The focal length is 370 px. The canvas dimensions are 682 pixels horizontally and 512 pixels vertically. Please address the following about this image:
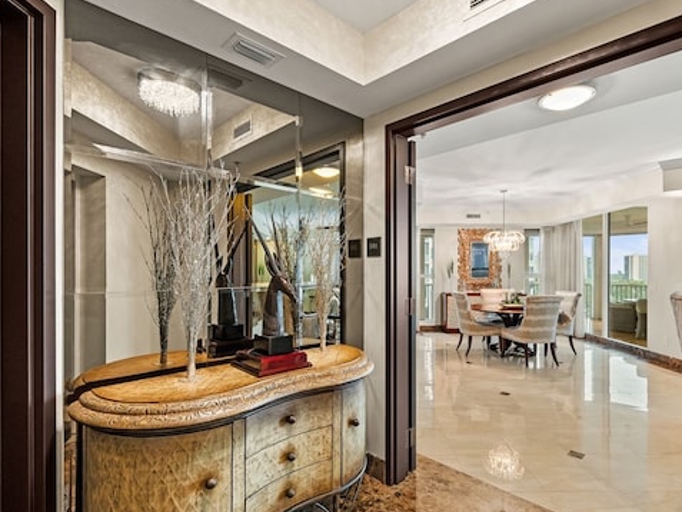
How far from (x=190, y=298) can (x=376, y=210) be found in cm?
140

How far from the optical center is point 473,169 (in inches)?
208

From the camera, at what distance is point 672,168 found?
4.82m

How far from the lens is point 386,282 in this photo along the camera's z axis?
2.46 meters

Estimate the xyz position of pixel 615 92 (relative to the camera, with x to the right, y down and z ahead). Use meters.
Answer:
(1.89, -1.12, 2.46)

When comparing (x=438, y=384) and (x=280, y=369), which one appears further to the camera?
(x=438, y=384)

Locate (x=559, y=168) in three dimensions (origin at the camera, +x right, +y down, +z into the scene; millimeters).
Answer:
(3134, -1246, 5121)

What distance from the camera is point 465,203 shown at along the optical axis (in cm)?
786

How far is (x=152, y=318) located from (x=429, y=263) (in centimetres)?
804

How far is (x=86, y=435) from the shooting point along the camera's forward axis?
1.37 metres

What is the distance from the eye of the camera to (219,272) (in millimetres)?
1974

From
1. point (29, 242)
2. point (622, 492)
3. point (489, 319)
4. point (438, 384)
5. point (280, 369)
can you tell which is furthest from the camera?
point (489, 319)

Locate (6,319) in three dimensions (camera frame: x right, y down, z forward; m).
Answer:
(-1.16, 0.23, 1.36)

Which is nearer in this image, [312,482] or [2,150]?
[2,150]

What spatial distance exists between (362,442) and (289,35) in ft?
6.92

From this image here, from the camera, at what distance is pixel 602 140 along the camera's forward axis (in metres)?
4.05

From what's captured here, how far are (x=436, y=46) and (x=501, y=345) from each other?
5.19 m

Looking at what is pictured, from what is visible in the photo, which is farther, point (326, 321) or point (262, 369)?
point (326, 321)

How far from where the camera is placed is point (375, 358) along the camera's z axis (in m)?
2.50

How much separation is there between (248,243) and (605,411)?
3892mm

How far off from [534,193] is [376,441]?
600 cm

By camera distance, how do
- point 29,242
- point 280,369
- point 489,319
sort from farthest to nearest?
point 489,319 → point 280,369 → point 29,242

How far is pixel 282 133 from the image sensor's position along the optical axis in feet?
7.57
